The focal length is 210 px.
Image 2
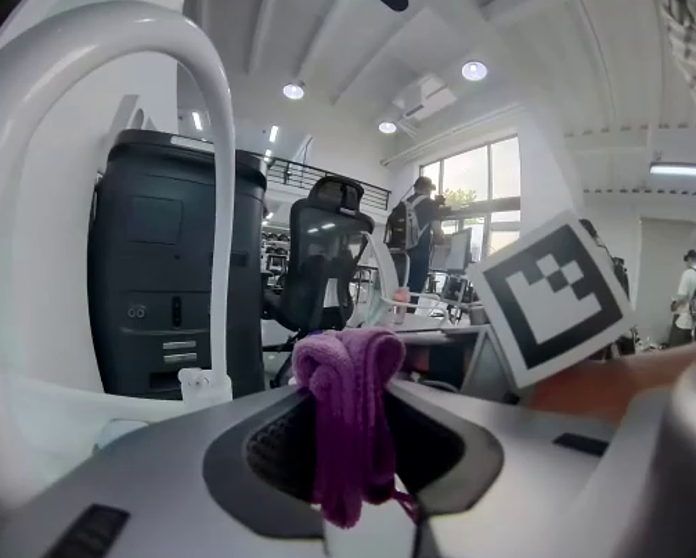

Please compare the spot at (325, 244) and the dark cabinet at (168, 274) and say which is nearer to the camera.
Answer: the dark cabinet at (168, 274)
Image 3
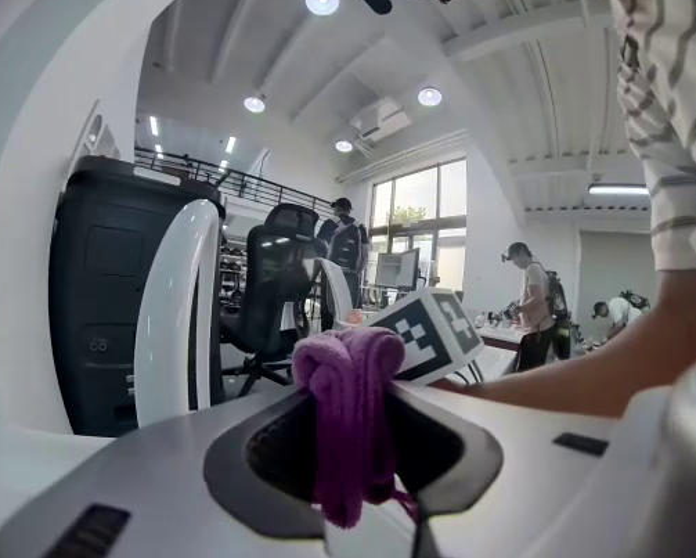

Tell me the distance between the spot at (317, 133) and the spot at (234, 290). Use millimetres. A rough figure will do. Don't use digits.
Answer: five thousand one hundred ninety-one millimetres
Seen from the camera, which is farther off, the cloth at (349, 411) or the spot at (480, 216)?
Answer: the spot at (480, 216)
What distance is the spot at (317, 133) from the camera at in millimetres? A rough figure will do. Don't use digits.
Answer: five thousand six hundred eighty-two millimetres
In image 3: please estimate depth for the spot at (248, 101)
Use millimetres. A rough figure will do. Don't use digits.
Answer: three thousand six hundred eighty-six millimetres
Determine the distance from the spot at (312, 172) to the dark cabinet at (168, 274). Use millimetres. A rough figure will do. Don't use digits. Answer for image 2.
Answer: six thousand ninety-one millimetres
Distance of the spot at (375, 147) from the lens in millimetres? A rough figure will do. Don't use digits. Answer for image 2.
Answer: six thousand one hundred one millimetres
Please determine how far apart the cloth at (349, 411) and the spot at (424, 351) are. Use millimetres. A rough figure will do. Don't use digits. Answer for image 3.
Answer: seventy-one millimetres
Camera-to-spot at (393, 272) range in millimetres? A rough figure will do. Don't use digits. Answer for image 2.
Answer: one thousand one hundred forty-six millimetres
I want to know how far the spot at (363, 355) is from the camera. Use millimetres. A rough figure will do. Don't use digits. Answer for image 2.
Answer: ninety-one millimetres
